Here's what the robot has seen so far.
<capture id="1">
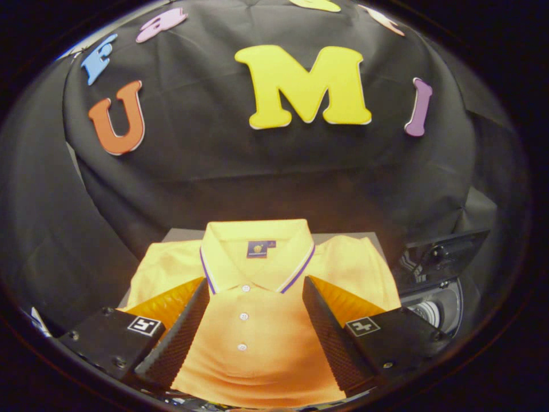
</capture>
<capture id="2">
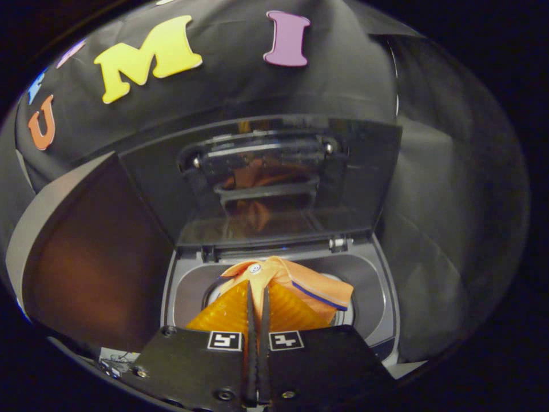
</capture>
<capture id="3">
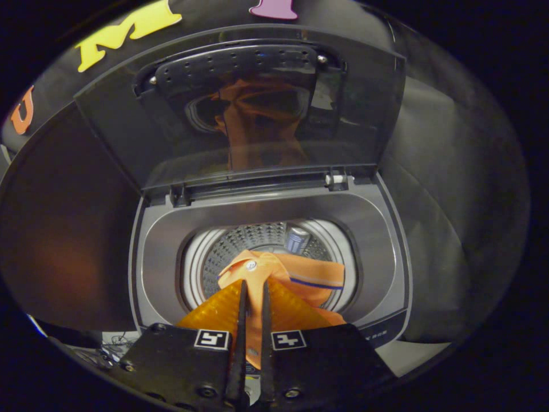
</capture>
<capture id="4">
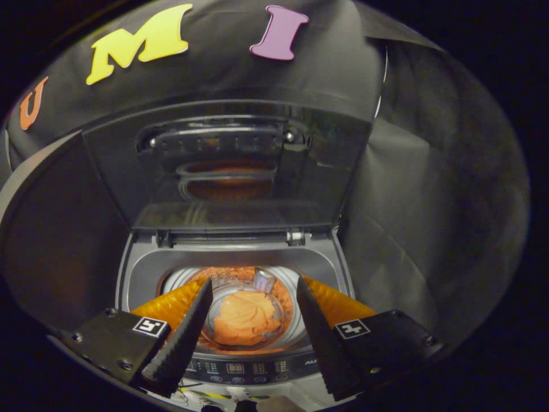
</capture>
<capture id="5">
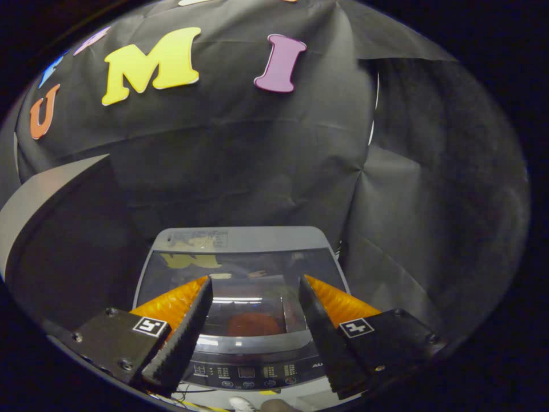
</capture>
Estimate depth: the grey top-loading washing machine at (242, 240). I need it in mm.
380
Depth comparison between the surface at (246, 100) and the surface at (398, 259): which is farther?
surface at (398, 259)
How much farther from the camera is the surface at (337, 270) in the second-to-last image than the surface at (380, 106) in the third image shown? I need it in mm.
114
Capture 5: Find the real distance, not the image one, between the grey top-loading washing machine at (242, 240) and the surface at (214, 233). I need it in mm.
70
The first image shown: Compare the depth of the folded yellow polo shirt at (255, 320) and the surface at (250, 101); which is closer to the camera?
folded yellow polo shirt at (255, 320)
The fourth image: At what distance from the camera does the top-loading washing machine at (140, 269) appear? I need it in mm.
243
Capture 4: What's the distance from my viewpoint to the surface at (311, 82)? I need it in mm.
448
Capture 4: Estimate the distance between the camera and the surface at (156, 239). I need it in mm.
266
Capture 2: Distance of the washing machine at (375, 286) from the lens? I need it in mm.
244
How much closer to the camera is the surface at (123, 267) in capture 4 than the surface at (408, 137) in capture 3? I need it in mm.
259
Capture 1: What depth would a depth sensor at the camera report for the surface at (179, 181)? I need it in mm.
642
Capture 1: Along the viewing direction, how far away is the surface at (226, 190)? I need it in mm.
664
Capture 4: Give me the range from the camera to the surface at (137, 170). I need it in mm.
181
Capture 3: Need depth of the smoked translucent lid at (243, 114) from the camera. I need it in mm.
162
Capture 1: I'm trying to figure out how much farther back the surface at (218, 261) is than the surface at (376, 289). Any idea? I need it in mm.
71
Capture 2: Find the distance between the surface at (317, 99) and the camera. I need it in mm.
484
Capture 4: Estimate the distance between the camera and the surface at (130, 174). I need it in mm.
182
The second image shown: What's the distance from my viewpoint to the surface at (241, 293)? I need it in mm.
114
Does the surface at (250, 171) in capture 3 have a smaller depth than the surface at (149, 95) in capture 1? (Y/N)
Y.
